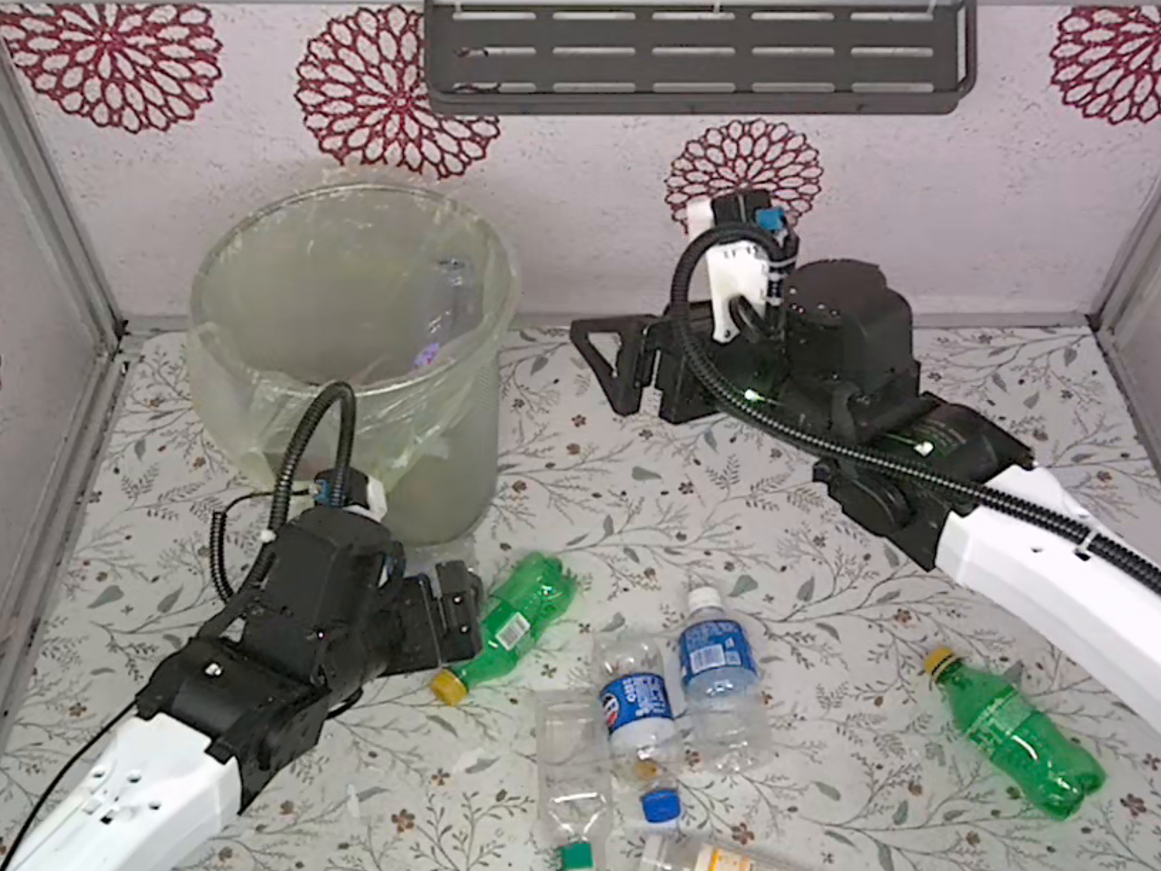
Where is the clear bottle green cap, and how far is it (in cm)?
(575, 718), 88.2 cm
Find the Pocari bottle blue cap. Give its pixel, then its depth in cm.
(633, 692), 88.0 cm
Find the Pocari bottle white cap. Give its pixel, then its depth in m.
(720, 718), 0.934 m
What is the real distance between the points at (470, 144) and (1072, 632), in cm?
78.8
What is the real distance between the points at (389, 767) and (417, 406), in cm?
31.6
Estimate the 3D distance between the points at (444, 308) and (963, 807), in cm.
62.6
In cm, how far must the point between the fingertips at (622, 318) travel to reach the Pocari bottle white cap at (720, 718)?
39.1
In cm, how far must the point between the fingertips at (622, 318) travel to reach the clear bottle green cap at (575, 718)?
34.6
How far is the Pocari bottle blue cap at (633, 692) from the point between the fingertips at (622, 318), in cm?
32.4
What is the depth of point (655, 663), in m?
0.95
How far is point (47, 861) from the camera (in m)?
0.47
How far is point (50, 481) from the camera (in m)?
1.16
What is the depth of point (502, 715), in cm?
93.1
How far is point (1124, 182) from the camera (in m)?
1.14
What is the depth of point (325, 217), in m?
0.96
